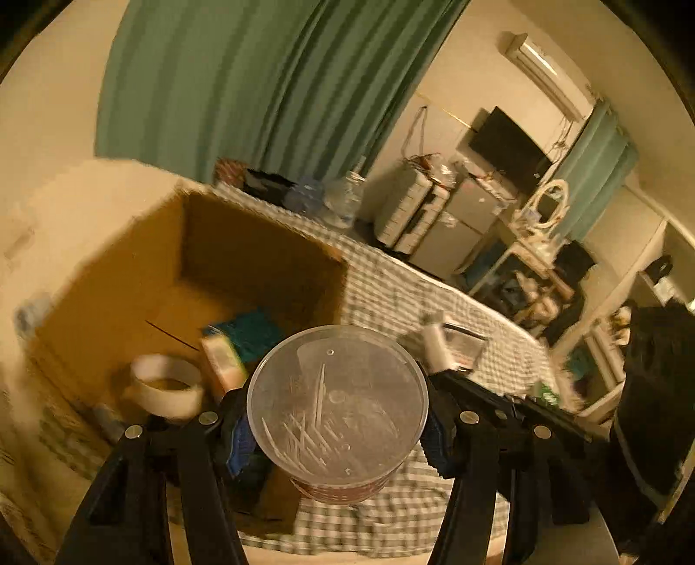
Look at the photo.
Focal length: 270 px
### Farther one, the checked cloth at pixel [391, 269] or the small carton at pixel [222, 361]?
checked cloth

### Farther one, point [526, 292] or the open cardboard box at pixel [109, 295]?
point [526, 292]

### Farther one, point [318, 430] or point [420, 307]?
point [420, 307]

### Farther one, point [385, 290] or point [470, 336]?
point [385, 290]

### Farther one, point [368, 164] or point [171, 179]?
point [368, 164]

### Between the open cardboard box at pixel [109, 295] and point [368, 164], how far is it, in centimeters? Leave out the unit.
200.1

### Measure how far the small carton at pixel [222, 361] and the checked cloth at pixel [391, 269] are from each other. Report lengths in centimeters. Leave out the unit.
40.6

